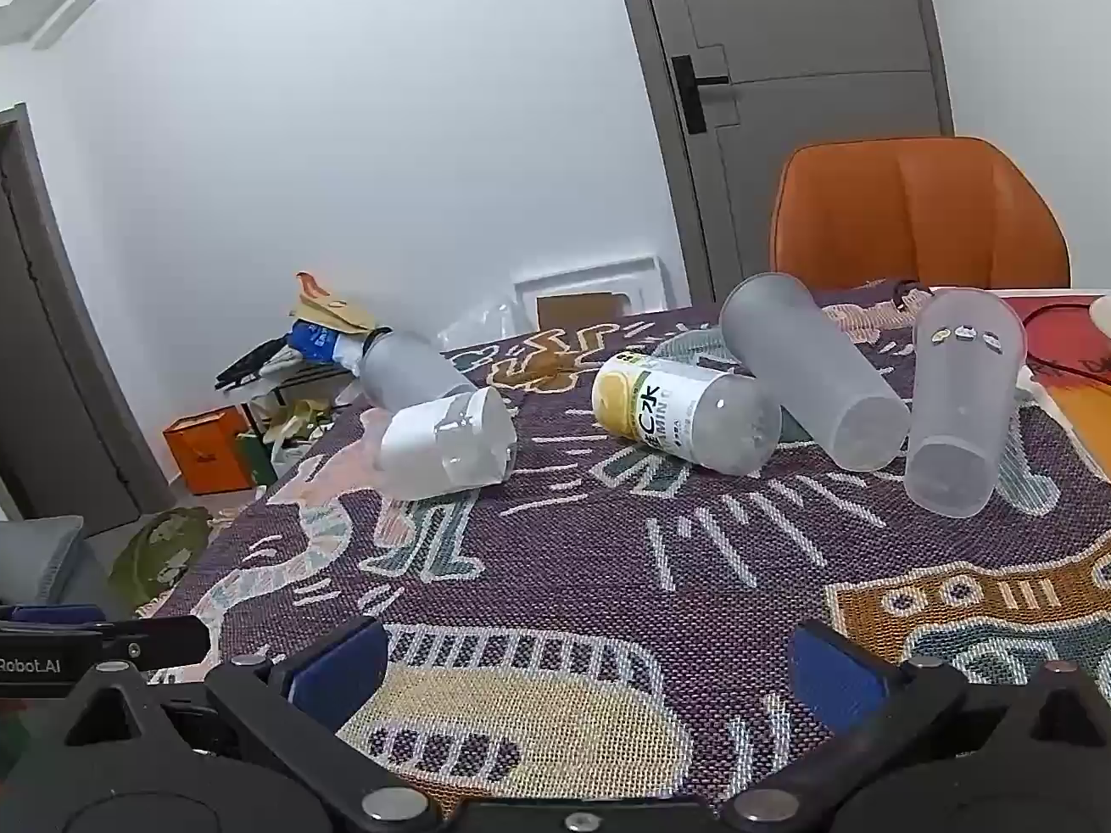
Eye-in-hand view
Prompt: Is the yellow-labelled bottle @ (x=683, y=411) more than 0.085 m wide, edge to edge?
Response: nope

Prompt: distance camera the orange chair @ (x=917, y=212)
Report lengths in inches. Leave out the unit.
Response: 31.3

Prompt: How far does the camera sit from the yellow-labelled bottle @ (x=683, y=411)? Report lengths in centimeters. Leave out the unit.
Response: 37.8

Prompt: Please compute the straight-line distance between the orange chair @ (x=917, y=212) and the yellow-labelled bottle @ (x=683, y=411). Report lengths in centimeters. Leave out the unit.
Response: 70.2

